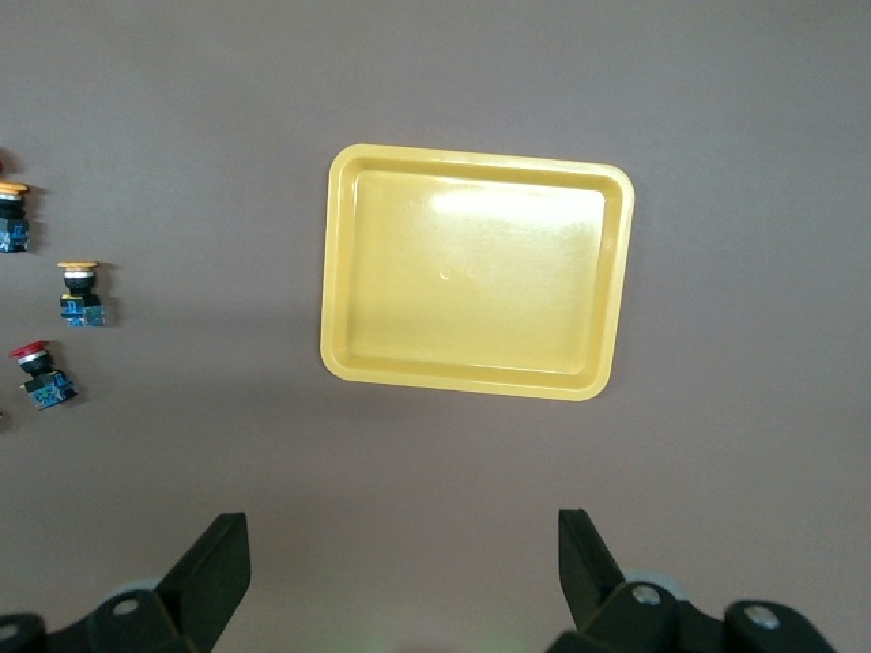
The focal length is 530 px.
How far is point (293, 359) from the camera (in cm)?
63.6
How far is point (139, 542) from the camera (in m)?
0.68
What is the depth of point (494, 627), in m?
0.68
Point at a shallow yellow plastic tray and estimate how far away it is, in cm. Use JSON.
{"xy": [472, 268], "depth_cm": 61.1}
